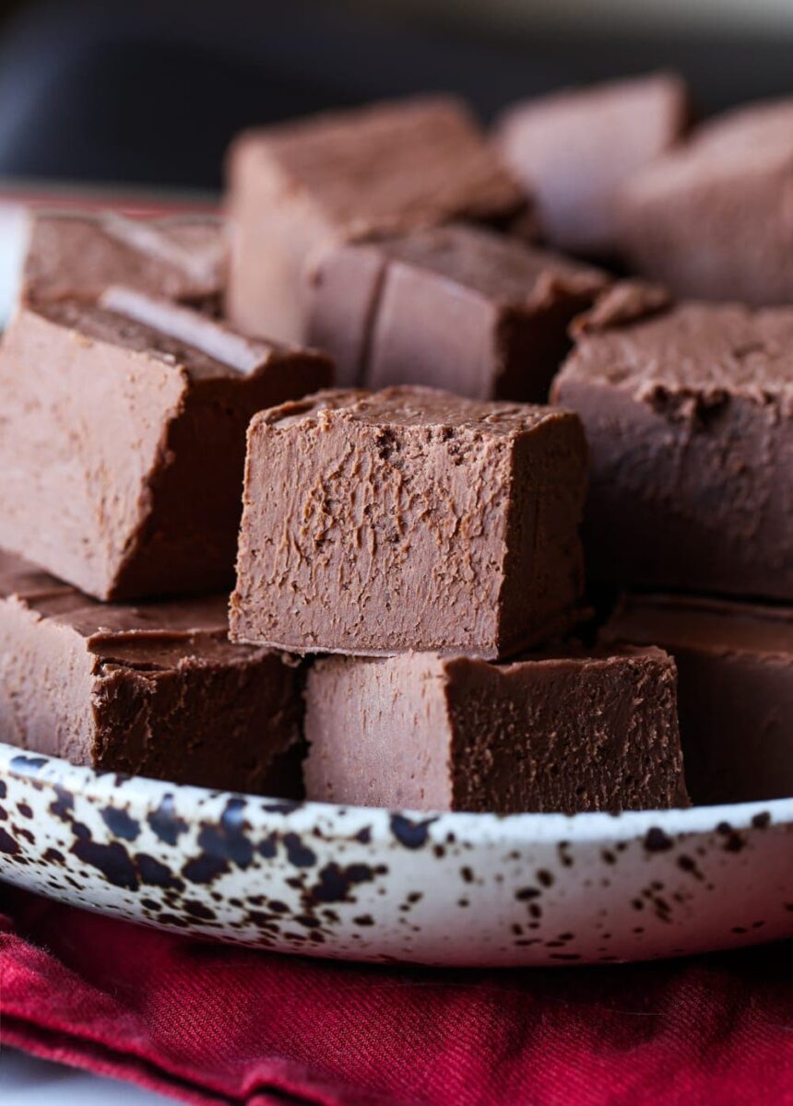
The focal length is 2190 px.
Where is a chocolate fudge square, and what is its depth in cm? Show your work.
Location: (497, 731)
Opposite edges: (308, 731), (676, 735)
Size in pixels = sqrt((676 - 308)**2 + (735 - 731)**2) = 368 px
True size ~ 3.5 cm
Depth = focal length * true size / size in pixels = 2190 * 3.5 / 368 = 20.8 cm
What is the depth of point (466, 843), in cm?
18.6
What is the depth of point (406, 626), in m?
0.212
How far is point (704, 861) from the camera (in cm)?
18.7
